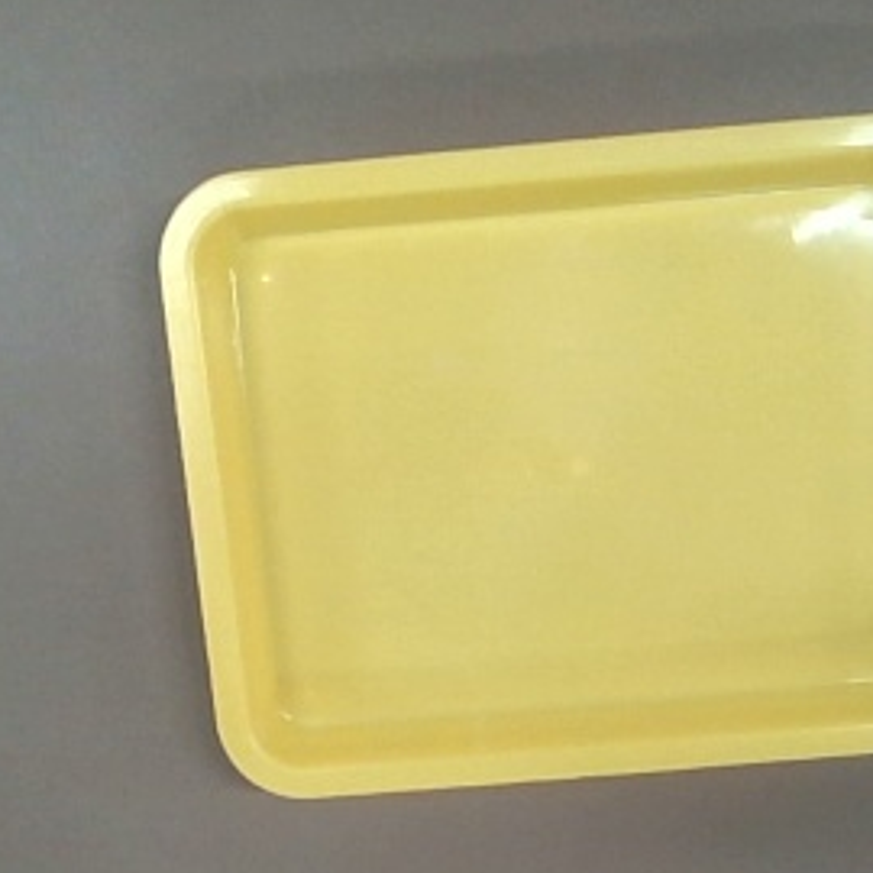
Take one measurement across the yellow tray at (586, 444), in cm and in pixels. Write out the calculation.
Real span ≈ 26.2 cm
Edge pixels: (564, 144), (616, 769)
Span in pixels = √((616 - 564)² + (769 - 144)²) = 627 px
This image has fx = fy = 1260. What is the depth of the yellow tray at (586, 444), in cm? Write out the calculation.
Distance = focal length · real span / span in pixels = 1260 · 26.2 / 627 = 52.7 cm
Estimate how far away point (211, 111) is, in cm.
52.0
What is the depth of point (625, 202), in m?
0.52
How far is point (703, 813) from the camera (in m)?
0.57
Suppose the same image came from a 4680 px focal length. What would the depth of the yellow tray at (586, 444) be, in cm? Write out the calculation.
Distance = focal length · real span / span in pixels = 4680 · 26.2 / 627 = 195.6 cm
